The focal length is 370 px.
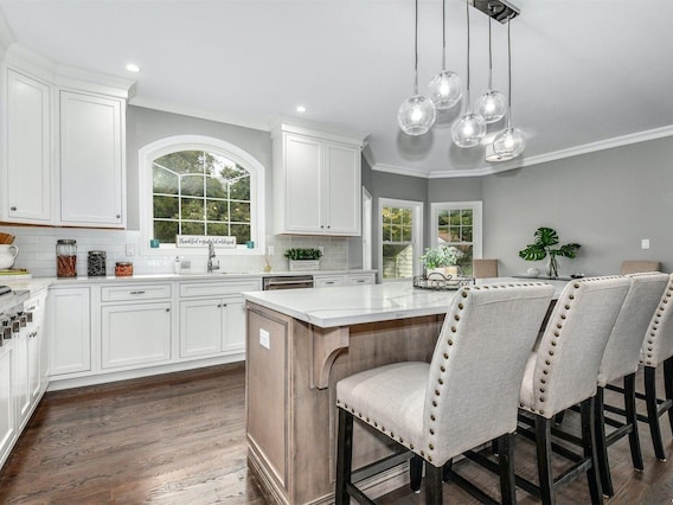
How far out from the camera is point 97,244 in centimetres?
350

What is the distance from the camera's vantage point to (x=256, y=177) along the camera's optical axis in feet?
14.4

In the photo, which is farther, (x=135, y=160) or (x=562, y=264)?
(x=562, y=264)

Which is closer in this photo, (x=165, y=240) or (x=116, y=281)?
(x=116, y=281)

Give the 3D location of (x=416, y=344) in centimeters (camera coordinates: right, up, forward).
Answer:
(40, -46, 187)

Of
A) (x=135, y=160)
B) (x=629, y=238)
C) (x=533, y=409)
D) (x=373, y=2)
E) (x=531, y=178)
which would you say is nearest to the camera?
(x=533, y=409)

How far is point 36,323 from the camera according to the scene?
8.03 ft

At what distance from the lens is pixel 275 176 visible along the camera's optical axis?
4369 mm

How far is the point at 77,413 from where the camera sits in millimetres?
2615

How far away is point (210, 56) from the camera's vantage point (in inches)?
114

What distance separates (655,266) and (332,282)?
154 inches

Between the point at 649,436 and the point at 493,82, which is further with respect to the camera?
the point at 493,82

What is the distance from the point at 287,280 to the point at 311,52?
6.95ft

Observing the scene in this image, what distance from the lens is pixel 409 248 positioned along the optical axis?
6.61 m

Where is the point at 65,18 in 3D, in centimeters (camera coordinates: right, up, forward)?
(-179, 155, 245)

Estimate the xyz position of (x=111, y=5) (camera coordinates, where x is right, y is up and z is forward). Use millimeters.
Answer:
(-1412, 1554, 2328)

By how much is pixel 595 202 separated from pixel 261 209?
4.56m

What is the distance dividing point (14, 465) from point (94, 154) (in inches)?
93.9

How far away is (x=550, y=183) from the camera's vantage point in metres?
5.67

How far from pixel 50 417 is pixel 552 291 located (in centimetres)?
314

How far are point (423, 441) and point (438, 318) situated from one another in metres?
0.89

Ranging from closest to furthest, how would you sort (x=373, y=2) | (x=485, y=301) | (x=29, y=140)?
1. (x=485, y=301)
2. (x=373, y=2)
3. (x=29, y=140)

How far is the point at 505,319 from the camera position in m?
1.13
